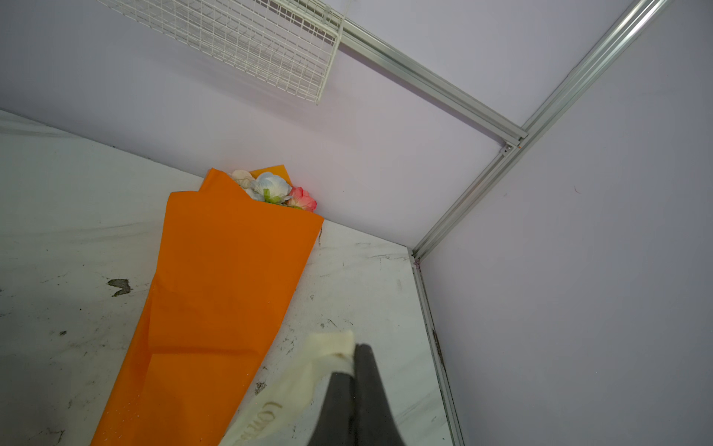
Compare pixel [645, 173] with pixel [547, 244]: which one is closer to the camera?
pixel [645, 173]
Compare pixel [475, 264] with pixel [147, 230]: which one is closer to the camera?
pixel [147, 230]
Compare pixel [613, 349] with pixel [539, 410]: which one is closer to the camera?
pixel [613, 349]
